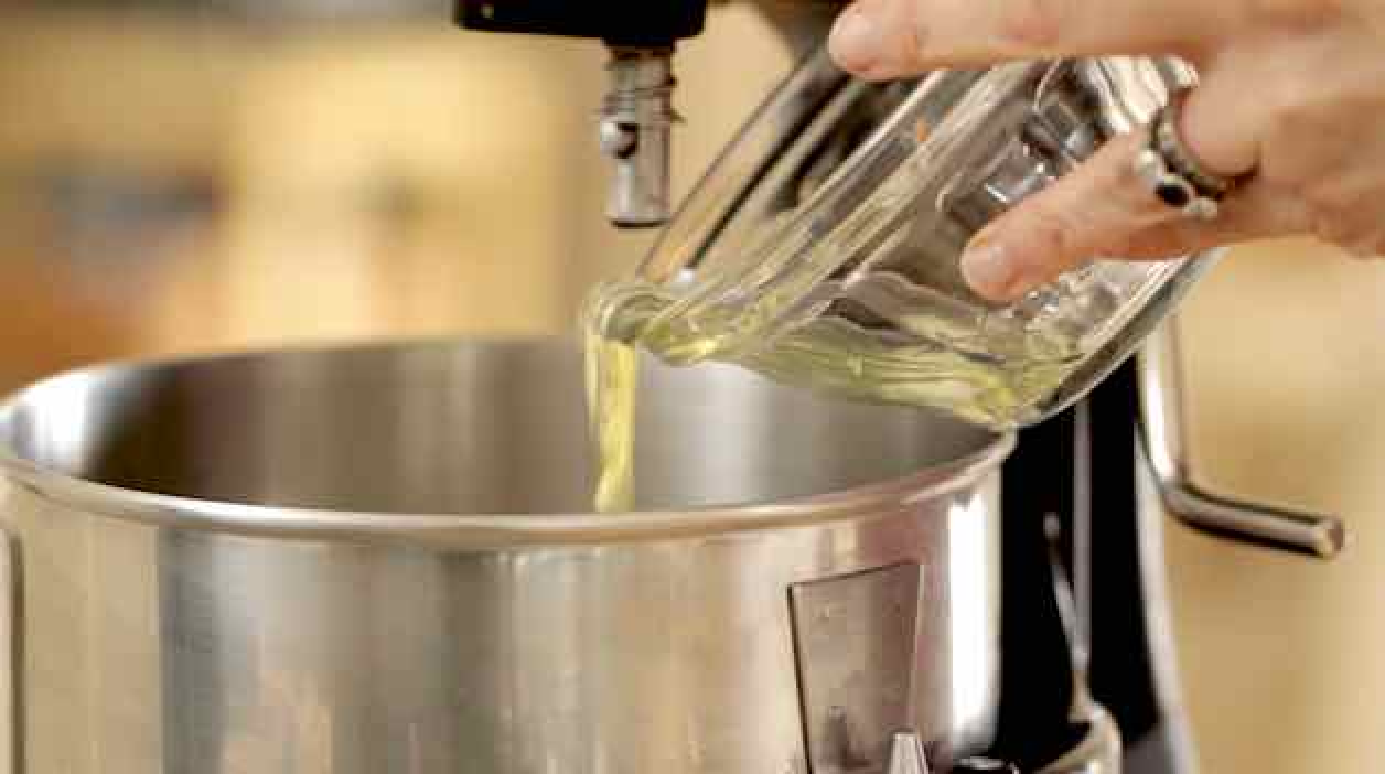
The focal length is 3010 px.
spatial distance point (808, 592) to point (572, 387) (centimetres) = 20.3
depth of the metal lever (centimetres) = 73.5
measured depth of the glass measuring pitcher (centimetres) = 62.4
